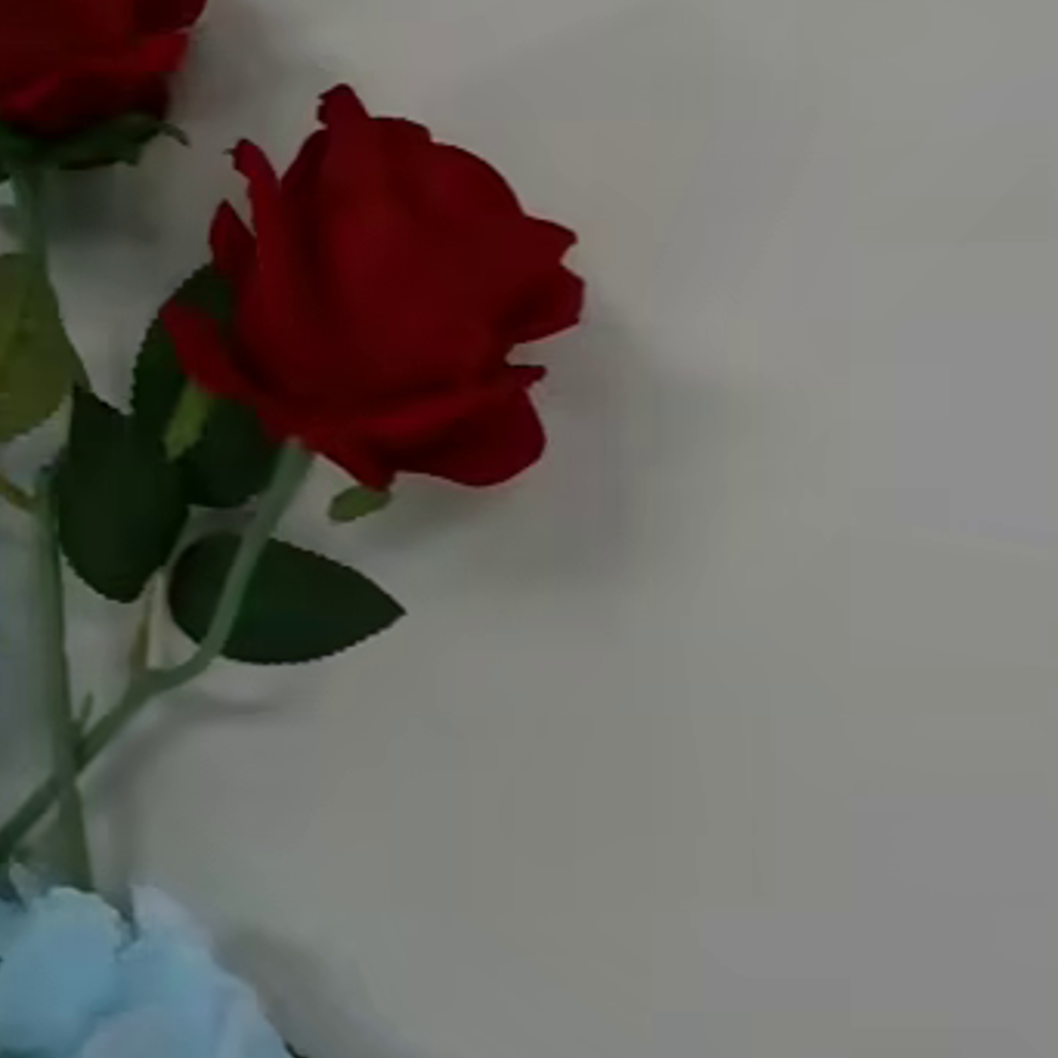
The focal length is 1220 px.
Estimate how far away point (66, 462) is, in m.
0.284
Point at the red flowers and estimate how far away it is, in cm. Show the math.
Position in the image: (388, 286)
Edge pixels: (304, 451), (468, 156)
Size in the image = √((468 − 304)² + (451 − 156)²) = 338 px
Physical size ≈ 6.2 cm
Distance from the camera = focal length × physical size / size in the image = 1220 × 6.2 / 338 = 22.4 cm
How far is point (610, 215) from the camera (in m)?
0.276
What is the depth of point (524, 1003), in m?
0.273
